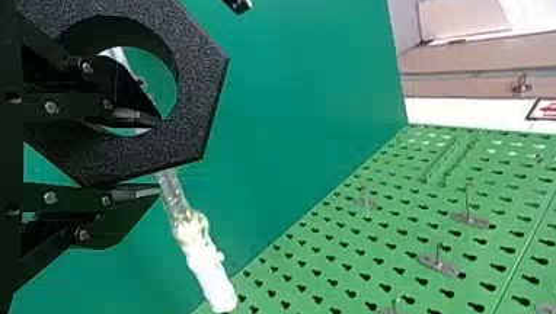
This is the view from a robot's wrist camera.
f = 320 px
### Compare the depth of the spot at 224,31 and the spot at 437,137. Which is farther? Use a full sentence.
Comparing the spot at 437,137 and the spot at 224,31, the more distant object is the spot at 437,137.

### depth of the spot at 489,255
Use a full sentence.
The picture puts the spot at 489,255 at a depth of 60.6 cm.

### Estimate the true distance between the spot at 530,21 and the spot at 549,106. Use a full sentence.
Measured in 3D, the distance from the spot at 530,21 to the spot at 549,106 is 149.4 cm.

### What's the depth of the spot at 302,82 in this frame? Use a full sentence.
The distance from the camera to the spot at 302,82 is 84.3 cm.

### How far from the camera would you say the spot at 549,106 is? Use a full sentence.
The camera sees the spot at 549,106 at a depth of 118.9 cm.

### Is the spot at 463,131 more than 50 cm from where the picture was taken?
Yes.

